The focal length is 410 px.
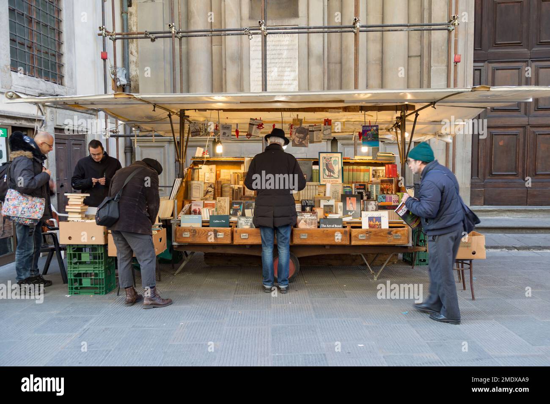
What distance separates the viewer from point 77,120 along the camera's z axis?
29.8 feet

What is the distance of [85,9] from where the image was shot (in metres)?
9.59

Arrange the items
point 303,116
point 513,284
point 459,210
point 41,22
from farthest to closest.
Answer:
point 41,22 → point 303,116 → point 513,284 → point 459,210

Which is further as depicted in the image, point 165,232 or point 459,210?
point 165,232

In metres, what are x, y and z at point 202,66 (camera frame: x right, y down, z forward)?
(-1.87, -3.54, 10.70)

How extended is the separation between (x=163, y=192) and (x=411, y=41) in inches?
295

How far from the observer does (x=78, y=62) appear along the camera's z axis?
9391 mm

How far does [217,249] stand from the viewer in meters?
5.76

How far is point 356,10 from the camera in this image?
18.8 ft

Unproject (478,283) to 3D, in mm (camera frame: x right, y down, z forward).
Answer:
(2869, 1149, 5812)

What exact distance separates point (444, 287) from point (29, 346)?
4077 millimetres

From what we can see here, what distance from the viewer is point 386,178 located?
6.30m

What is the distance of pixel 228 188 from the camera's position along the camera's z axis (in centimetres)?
640

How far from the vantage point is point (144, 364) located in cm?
342

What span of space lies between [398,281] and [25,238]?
16.6 ft

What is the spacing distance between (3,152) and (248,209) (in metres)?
4.23

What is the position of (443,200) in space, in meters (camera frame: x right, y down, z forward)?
(1.70, -0.01, 4.15)

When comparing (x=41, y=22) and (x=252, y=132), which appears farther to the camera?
(x=41, y=22)

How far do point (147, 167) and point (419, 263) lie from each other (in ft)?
15.2

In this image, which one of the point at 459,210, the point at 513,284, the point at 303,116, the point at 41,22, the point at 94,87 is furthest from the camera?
the point at 94,87

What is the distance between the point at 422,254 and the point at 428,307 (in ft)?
7.84

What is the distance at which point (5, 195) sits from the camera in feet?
17.6

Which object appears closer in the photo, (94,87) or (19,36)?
(19,36)
